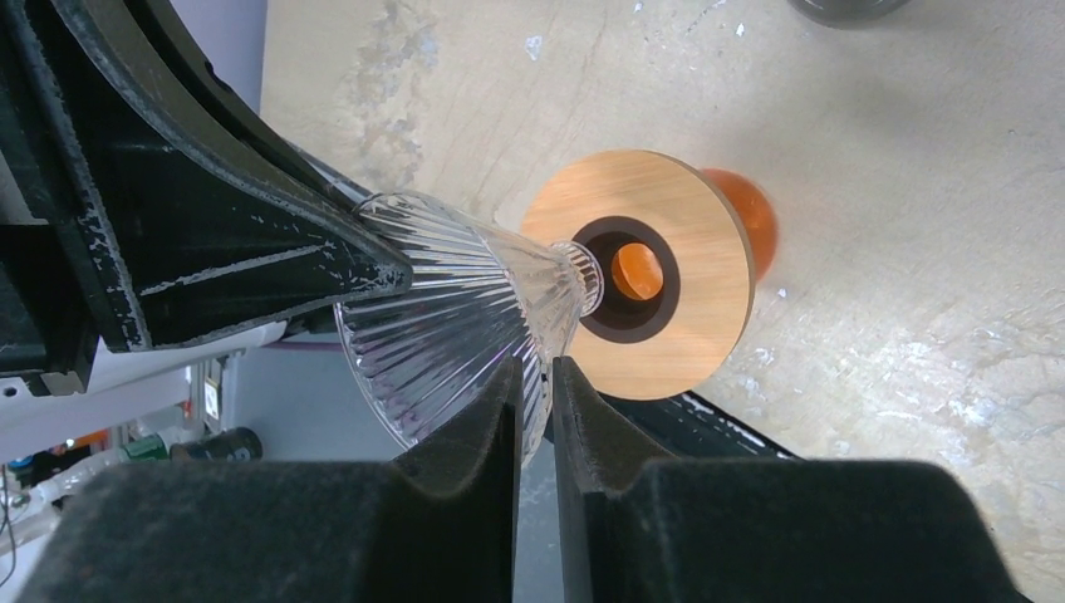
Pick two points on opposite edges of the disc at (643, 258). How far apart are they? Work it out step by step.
Physical size ≈ 11.4 cm
Edge pixels: (602, 154), (693, 386)
Size in the image = √((693 - 602)² + (386 - 154)²) = 249 px
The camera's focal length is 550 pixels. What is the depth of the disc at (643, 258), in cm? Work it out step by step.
Depth = focal length · physical size / size in the image = 550 · 11.4 / 249 = 25.2 cm
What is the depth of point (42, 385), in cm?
12.9
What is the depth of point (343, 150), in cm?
55.4
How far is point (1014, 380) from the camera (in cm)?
29.8
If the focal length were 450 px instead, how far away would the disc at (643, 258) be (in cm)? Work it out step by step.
Depth = focal length · physical size / size in the image = 450 · 11.4 / 249 = 20.6 cm
